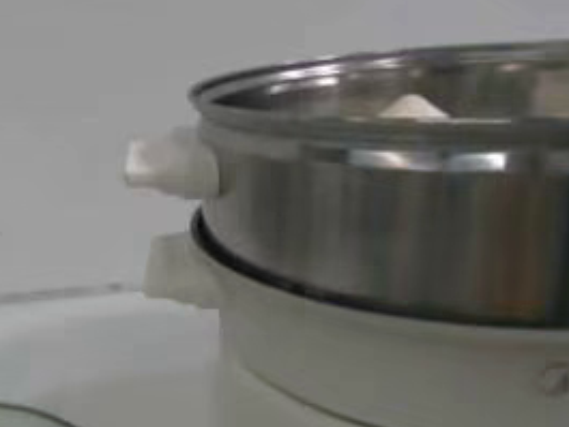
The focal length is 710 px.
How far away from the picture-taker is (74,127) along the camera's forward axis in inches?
24.63

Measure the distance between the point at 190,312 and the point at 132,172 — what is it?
32.1cm

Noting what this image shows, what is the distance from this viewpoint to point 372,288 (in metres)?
0.278

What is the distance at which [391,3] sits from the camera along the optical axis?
0.659 m

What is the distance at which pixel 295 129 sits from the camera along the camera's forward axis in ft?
0.916

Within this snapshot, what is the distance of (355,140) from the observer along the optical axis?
26.6 cm

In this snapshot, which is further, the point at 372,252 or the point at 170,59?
the point at 170,59

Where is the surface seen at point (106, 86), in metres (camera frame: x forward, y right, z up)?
(0.622, -0.158, 0.112)

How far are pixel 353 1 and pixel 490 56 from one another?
192mm

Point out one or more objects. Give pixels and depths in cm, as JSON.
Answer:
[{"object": "steamer", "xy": [518, 211], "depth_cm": 25.5}]

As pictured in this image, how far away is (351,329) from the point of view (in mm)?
290

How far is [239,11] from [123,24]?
100 mm

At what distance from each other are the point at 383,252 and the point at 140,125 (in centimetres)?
41.4

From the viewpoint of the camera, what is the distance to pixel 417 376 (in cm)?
28.6

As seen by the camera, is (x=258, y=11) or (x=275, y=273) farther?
(x=258, y=11)

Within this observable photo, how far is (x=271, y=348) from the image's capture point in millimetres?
327

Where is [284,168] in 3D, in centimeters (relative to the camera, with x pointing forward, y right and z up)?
(29.0, -0.1, 1.7)
